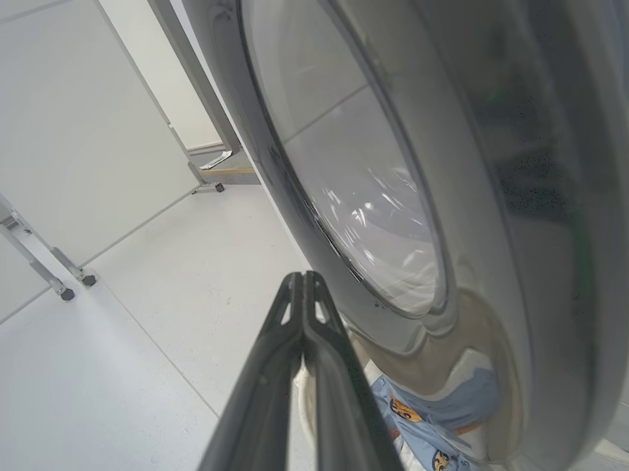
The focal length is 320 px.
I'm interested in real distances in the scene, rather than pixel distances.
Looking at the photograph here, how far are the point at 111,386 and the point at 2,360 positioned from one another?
0.781 metres

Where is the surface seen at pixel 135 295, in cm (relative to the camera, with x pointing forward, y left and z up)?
(134.7, 76.9, -25.8)

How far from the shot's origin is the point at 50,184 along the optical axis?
4.615 ft

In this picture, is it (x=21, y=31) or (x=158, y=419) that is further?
(x=21, y=31)

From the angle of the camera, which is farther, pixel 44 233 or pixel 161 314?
pixel 44 233

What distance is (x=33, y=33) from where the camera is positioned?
1243 millimetres

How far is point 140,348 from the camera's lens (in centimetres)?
102.4

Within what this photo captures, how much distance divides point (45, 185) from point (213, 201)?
2.798 ft

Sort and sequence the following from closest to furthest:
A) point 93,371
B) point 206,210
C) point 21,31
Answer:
point 93,371, point 21,31, point 206,210

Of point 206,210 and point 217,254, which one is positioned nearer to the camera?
point 217,254

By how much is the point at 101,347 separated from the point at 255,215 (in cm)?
87.8

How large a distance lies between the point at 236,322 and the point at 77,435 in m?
0.493

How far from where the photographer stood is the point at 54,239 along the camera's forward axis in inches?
57.01

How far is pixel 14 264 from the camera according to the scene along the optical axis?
4.440 ft

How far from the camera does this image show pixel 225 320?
1014 millimetres

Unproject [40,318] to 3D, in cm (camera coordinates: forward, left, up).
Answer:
(146.3, 131.3, -39.8)

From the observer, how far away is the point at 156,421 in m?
0.760

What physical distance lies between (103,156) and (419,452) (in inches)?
69.60

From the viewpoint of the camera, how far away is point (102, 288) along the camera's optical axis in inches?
59.17

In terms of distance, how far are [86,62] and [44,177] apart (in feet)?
1.837

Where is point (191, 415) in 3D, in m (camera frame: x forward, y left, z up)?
(0.743, 0.290, -0.426)

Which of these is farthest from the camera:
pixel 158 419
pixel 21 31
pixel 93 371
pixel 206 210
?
pixel 206 210

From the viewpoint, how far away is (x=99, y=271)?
5.529 ft
